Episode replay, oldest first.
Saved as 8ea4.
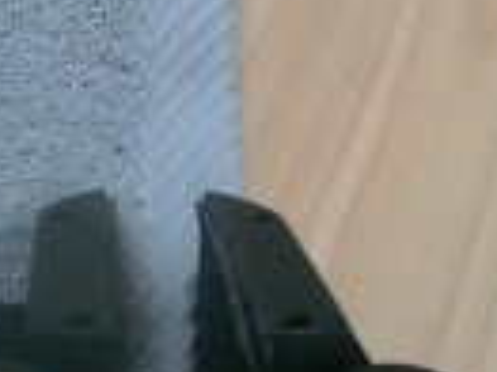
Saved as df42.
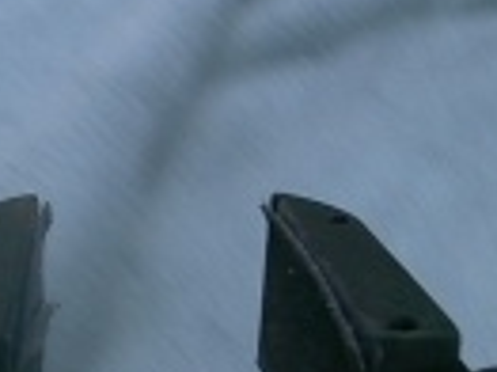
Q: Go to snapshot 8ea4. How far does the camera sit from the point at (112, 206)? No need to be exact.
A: 4 inches
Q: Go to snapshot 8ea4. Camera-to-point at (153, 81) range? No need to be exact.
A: 5 inches
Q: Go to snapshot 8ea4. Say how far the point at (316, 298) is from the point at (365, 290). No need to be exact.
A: 2 inches
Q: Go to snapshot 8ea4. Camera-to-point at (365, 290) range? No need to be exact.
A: 5 inches
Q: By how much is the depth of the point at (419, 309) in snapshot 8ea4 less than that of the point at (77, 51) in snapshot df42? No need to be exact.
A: 5 inches
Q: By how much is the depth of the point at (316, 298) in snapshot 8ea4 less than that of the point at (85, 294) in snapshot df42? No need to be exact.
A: 5 inches
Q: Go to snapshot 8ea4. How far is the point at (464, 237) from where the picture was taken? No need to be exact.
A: 6 inches
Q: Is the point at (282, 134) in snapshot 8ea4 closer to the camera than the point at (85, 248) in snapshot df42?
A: Yes
